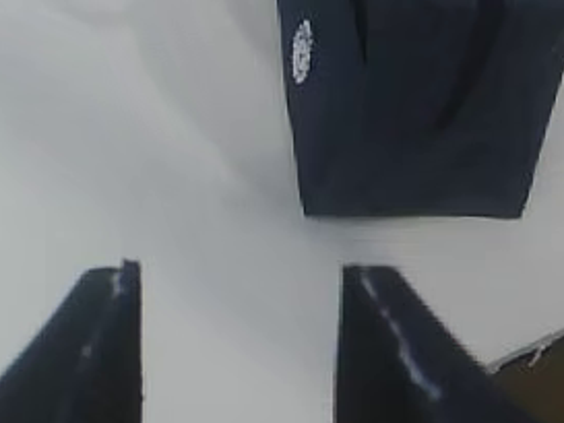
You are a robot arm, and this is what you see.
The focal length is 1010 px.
For this image, determine the depth of the point at (170, 304).
A: 26 centimetres B: 50 centimetres
B: 50 centimetres
Is the point at (503, 201) at less than 70 centimetres from the camera?
A: Yes B: No
A: Yes
Find the distance between the point at (17, 11) and the camera.
A: 61 centimetres B: 115 centimetres C: 32 centimetres
A: 61 centimetres
Which is closer: the point at (257, 3), the point at (474, 351)?
A: the point at (257, 3) B: the point at (474, 351)
B: the point at (474, 351)
depth from camera for the point at (139, 178)
A: 14 centimetres B: 35 centimetres C: 22 centimetres D: 54 centimetres
D: 54 centimetres
